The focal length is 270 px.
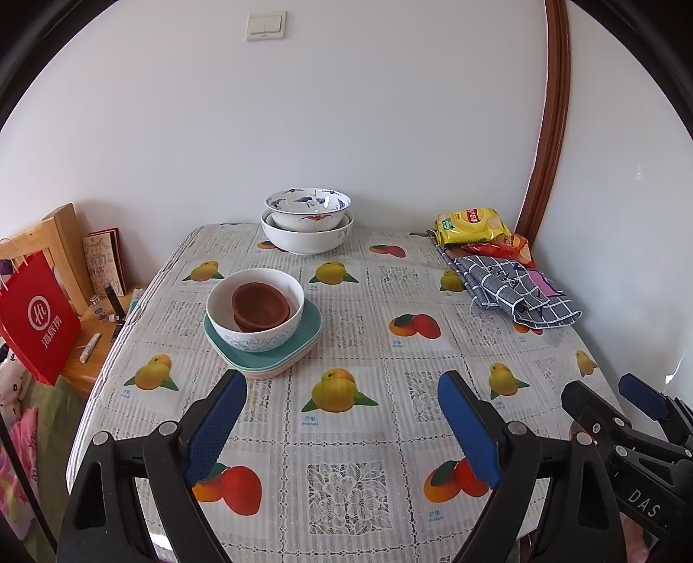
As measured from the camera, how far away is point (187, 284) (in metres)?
0.432

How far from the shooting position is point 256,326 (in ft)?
0.962

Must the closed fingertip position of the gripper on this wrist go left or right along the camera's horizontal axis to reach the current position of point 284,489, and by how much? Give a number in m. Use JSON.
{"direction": "left", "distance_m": 0.056}

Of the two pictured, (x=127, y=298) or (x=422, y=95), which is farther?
(x=127, y=298)

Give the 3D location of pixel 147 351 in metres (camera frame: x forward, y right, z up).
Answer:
(0.307, -0.283, -0.073)

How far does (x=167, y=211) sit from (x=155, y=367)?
0.504 meters

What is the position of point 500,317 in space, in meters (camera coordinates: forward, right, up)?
(0.437, 0.295, -0.029)

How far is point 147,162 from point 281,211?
45.9cm

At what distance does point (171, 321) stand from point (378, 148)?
58.1 centimetres

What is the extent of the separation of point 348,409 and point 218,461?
0.158 meters

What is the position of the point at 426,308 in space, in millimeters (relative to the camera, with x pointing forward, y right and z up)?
(442, 145, -11)

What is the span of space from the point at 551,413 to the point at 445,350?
0.206 meters

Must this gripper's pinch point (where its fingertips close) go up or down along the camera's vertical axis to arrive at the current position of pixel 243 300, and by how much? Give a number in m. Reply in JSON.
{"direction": "up", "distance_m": 0.037}

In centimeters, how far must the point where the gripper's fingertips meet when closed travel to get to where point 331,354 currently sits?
22.4

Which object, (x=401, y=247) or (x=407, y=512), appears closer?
(x=407, y=512)

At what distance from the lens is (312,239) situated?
0.480 m

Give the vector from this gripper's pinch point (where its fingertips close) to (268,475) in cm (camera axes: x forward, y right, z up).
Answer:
(8.7, -7.3, -13.8)

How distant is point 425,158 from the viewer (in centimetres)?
59.1

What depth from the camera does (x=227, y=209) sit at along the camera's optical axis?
61.8cm

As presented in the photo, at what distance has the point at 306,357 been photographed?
34.5 cm

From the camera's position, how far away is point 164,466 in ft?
0.173

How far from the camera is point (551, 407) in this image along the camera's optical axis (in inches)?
11.33

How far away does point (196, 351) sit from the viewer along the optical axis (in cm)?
32.5

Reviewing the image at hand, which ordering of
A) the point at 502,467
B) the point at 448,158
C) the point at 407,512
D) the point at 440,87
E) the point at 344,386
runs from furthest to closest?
the point at 448,158 → the point at 440,87 → the point at 344,386 → the point at 407,512 → the point at 502,467

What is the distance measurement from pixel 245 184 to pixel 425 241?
48.3cm

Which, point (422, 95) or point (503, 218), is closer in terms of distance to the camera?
point (422, 95)

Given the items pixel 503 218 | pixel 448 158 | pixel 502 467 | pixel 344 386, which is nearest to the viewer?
pixel 502 467
